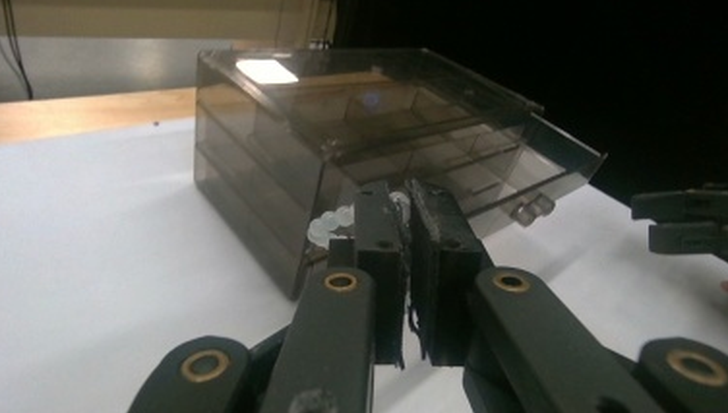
For the spot at pixel column 492, row 282 and the spot at pixel column 148, row 318, which is farther from the camera? Answer: The spot at pixel column 148, row 318 sits farther back.
From the viewpoint of this shot, is the spot at pixel column 411, row 76 under 20 cm away? Answer: No.
Kindly provide the distance between the spot at pixel column 411, row 76 and the spot at pixel column 492, row 282. Round it. Answer: Looks like 32 cm.
So how far away from us is the spot at pixel column 349, row 194 in this picture? Round it. Answer: I'd estimate 20 cm.
From where this photo was taken, how far away is the spot at pixel column 601, row 287? Round it. Answer: Somewhere near 35 cm.
